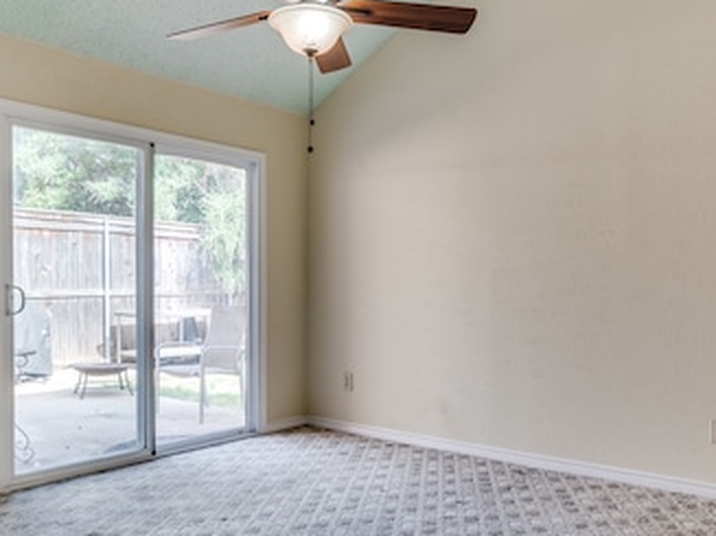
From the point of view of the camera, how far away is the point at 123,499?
3302mm

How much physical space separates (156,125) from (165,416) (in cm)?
182

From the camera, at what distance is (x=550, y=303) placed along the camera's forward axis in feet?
12.6

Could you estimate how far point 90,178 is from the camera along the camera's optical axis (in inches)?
150

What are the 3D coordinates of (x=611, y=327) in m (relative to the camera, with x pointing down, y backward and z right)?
(0.32, -3.63, 1.37)

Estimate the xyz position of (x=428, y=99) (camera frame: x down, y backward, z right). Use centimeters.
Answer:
(-108, -438, 45)

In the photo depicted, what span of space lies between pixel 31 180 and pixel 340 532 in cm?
241

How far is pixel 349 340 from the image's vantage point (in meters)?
4.78

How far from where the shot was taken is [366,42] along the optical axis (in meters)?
4.51

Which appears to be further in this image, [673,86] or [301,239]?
[301,239]

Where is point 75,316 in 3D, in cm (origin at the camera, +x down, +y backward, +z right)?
(27, -378, -159)

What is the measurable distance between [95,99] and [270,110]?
132 centimetres

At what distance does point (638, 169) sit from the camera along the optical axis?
357 cm

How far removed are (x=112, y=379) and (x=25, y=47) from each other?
1.89 meters

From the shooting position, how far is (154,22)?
368cm

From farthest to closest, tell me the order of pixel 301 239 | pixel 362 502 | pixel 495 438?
pixel 301 239 > pixel 495 438 > pixel 362 502

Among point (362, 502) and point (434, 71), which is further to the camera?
point (434, 71)

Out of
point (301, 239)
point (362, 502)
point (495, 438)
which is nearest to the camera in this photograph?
point (362, 502)

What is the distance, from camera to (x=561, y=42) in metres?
3.84

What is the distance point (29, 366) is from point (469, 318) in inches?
99.4

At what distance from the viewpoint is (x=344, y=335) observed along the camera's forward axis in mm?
4801

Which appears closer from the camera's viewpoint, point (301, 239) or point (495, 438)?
point (495, 438)

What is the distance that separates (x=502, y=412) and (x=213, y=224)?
7.30 feet
